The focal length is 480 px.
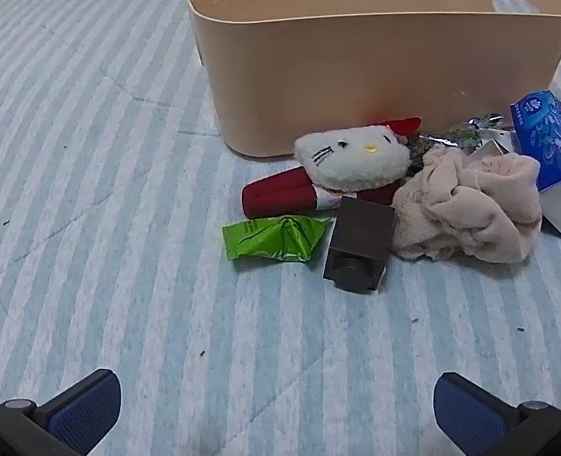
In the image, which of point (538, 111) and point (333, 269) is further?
point (538, 111)

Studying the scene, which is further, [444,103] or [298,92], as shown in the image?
[444,103]

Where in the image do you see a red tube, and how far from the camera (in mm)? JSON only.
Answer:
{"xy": [279, 191], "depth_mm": 296}

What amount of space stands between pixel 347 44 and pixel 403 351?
0.177 metres

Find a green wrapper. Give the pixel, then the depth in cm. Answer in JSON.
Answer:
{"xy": [272, 239], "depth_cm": 26.9}

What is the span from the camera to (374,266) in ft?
0.827

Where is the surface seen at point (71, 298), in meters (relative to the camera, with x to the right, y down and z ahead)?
(-0.125, 0.041, 0.265)

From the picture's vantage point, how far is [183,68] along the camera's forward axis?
1.358 feet

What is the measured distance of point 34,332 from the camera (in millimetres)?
250

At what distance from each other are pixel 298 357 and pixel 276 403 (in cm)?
2.8

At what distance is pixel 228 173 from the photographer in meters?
0.330

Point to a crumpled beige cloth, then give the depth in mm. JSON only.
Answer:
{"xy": [466, 204], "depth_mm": 239}

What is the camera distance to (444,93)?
0.310 meters

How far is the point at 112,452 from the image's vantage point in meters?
0.209

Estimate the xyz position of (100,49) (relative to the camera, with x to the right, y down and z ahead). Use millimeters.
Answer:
(-181, -183, 439)

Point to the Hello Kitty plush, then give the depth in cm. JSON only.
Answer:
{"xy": [352, 157], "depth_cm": 27.9}

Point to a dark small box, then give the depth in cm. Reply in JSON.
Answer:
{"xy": [359, 252], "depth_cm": 25.2}

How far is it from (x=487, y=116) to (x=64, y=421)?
1.068ft

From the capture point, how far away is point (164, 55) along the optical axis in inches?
16.89

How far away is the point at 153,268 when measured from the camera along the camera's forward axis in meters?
0.278

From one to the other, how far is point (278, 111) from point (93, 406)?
227 millimetres

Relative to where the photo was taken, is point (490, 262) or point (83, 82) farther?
point (83, 82)

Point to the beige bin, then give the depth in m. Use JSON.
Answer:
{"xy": [373, 34], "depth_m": 0.263}
